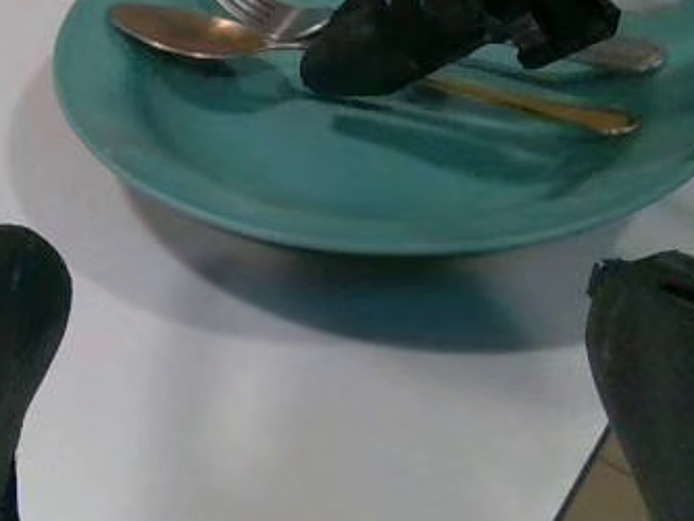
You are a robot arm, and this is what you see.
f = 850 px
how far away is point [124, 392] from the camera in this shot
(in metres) Point [124, 392] sits about 0.214 m away.
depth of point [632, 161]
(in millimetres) Looks like 252 mm.
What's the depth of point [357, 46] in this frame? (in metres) That's 0.259 m.
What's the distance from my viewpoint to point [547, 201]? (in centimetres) 24.7 cm.
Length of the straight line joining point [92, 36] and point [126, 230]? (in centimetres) 7.6 cm
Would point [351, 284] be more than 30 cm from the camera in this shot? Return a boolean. False
